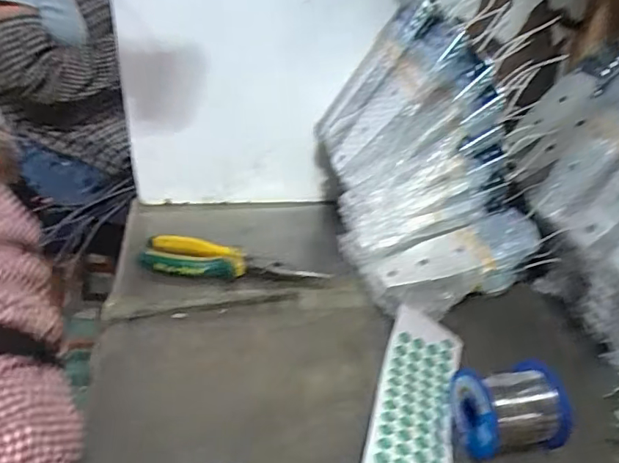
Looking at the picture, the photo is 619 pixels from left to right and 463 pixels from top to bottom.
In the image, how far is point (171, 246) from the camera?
546 mm

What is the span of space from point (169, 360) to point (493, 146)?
380 millimetres

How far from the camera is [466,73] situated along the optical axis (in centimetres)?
47.6

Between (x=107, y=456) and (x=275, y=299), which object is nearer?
(x=107, y=456)

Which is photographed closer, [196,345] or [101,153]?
[196,345]

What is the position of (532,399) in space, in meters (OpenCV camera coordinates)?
(0.163, 0.123, 0.369)

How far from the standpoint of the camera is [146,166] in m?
0.623

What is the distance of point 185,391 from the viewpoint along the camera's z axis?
412 mm

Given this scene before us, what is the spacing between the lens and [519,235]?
19.84 inches

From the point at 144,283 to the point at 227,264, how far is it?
84 mm

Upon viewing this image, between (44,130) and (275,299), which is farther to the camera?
(44,130)

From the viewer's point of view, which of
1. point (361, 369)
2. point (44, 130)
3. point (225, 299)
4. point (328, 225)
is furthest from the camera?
point (44, 130)

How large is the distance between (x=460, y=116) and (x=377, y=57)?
109 millimetres

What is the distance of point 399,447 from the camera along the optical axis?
351mm

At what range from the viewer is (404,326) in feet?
1.484

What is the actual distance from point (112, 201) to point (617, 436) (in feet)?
1.948

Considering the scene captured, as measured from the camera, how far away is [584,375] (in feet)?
1.547

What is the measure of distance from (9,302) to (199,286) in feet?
0.817

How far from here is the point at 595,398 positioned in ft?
1.444

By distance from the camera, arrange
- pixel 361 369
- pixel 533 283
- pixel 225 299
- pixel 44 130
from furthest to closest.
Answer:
1. pixel 44 130
2. pixel 533 283
3. pixel 225 299
4. pixel 361 369

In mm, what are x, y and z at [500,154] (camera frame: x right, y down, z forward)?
(201, -81, 532)

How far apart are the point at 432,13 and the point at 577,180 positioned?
213 mm

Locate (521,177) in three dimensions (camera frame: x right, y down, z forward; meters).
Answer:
(0.235, -0.060, 0.558)
